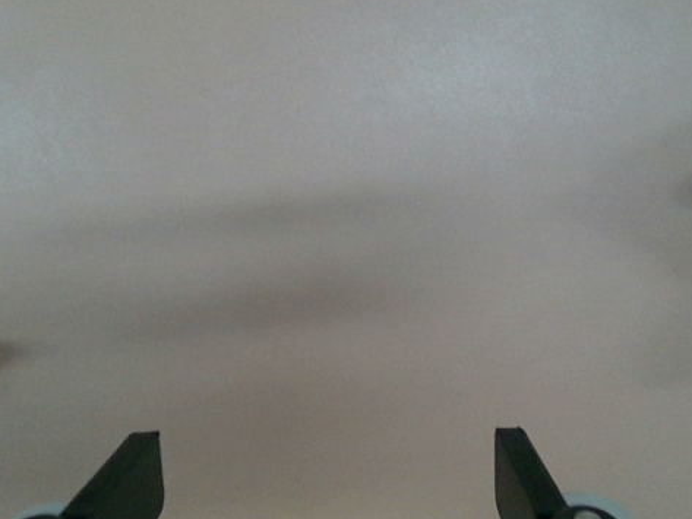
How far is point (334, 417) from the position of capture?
25.52 inches

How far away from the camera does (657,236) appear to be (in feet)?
1.878

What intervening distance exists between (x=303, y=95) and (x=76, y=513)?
1.643 ft

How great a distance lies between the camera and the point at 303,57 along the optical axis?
561mm

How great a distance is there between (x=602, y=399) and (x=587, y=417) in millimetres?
26

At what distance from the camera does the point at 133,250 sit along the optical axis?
0.623m

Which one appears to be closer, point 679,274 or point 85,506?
point 85,506

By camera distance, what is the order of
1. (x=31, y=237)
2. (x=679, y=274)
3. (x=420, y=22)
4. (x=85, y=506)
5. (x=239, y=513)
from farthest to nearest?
(x=239, y=513), (x=31, y=237), (x=679, y=274), (x=420, y=22), (x=85, y=506)

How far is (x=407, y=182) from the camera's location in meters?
0.581

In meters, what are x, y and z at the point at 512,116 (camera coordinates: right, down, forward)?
(0.168, -0.145, 0.557)

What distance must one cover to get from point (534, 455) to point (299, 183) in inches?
19.12

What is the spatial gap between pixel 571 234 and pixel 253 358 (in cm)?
36.8

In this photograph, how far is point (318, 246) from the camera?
605 mm

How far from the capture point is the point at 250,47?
56.3 centimetres

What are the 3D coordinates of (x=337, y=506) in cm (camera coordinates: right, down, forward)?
(-1.0, 28.8, 67.4)

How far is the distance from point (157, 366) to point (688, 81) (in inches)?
25.01

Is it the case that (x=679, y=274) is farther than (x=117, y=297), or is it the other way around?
(x=117, y=297)

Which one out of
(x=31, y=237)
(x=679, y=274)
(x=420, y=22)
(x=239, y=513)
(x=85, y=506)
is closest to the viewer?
(x=85, y=506)

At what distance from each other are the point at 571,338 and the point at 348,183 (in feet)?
0.955

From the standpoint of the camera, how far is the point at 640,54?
1.748 feet

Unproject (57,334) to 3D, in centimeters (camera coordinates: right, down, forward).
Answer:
(-32.5, 8.3, 65.1)

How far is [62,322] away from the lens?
64.8cm
